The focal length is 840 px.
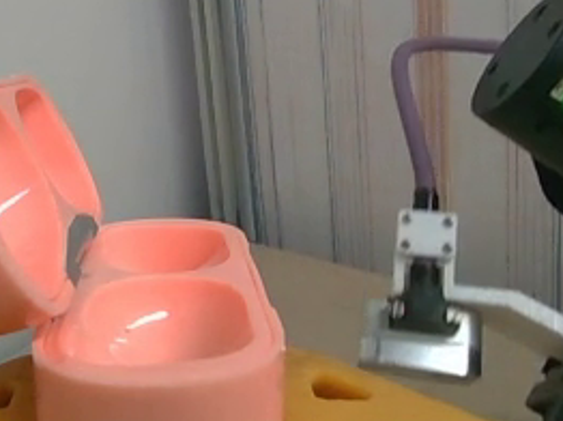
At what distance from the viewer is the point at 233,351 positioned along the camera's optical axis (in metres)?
0.075

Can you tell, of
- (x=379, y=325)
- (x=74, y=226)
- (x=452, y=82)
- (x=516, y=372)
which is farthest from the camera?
(x=452, y=82)

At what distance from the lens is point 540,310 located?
0.984 feet

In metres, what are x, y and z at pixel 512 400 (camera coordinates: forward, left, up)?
(0.689, -0.170, -0.140)

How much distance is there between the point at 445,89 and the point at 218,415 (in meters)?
0.802

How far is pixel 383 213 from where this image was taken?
931mm

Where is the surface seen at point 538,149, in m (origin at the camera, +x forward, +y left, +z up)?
(0.306, -0.088, 0.022)

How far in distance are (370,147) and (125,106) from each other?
0.908 feet

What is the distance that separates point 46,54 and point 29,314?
80.7cm

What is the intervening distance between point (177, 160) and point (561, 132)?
77.6 cm

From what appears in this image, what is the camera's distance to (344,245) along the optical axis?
974 millimetres

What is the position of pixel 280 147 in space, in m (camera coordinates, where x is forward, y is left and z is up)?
(0.970, 0.003, 0.073)

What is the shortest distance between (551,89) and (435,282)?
0.076 meters

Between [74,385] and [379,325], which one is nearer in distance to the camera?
[74,385]

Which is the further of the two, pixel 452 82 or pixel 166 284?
pixel 452 82

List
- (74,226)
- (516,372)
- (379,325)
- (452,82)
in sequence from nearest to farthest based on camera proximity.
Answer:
1. (74,226)
2. (379,325)
3. (516,372)
4. (452,82)

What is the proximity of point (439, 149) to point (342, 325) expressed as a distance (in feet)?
0.680

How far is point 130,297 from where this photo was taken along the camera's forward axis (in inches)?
2.98

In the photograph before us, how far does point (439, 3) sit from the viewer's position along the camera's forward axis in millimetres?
807

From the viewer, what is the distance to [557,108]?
29.3 cm

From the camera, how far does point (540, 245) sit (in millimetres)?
848

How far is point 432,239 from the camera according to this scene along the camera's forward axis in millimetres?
307

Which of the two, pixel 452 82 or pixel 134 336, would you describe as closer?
pixel 134 336
